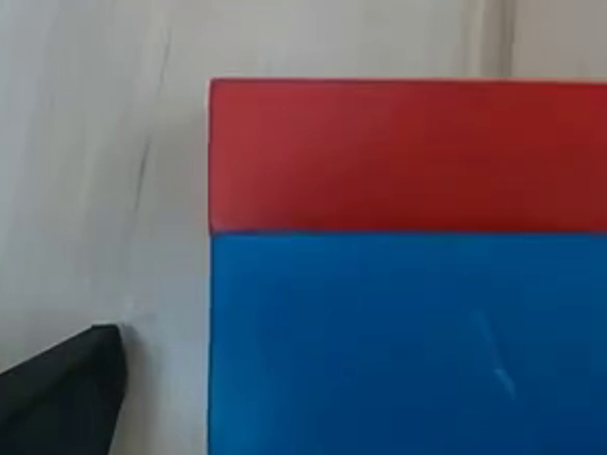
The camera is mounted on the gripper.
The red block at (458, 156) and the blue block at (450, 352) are 1.2 inches apart.
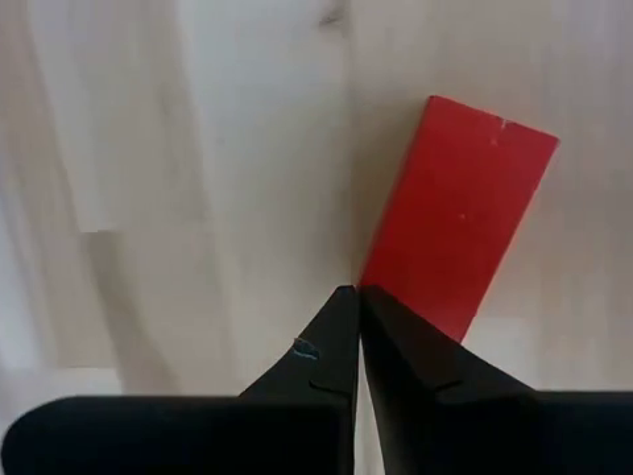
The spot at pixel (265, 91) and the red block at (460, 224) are 2.4 inches apart.
